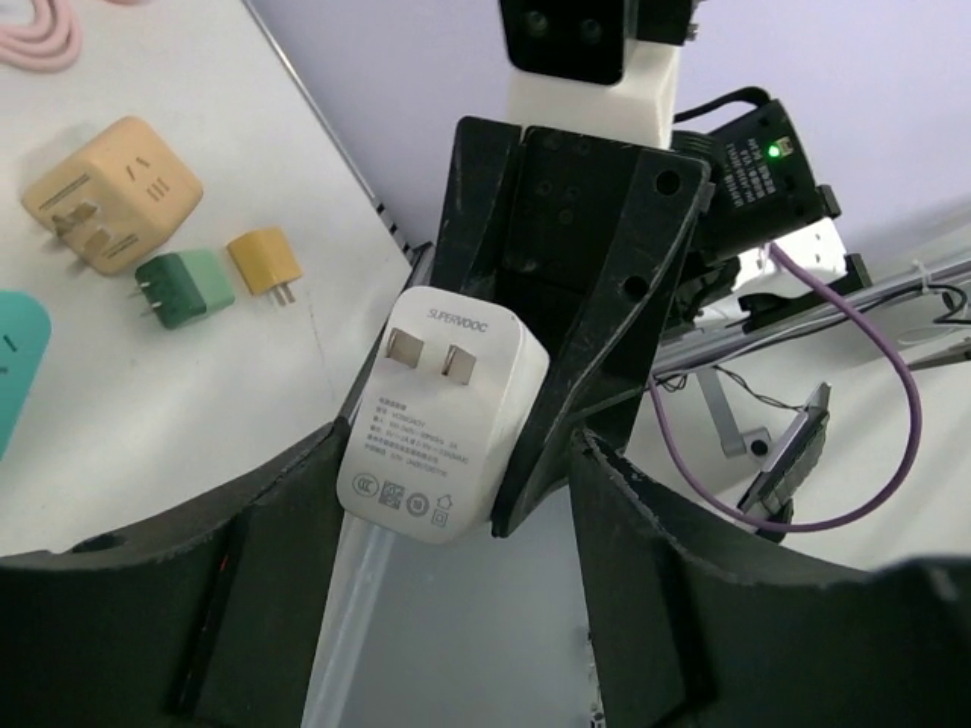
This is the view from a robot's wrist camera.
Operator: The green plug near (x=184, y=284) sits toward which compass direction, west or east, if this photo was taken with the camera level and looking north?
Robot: west
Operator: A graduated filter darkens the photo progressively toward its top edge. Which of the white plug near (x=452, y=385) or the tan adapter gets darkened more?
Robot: the tan adapter
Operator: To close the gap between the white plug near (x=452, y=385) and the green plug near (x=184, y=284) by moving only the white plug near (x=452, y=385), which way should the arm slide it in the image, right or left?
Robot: left
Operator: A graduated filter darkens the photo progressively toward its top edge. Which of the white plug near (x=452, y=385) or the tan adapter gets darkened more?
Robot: the tan adapter
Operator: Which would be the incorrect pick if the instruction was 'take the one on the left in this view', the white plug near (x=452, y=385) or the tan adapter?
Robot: the white plug
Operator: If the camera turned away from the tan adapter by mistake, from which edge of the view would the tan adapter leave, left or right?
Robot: left
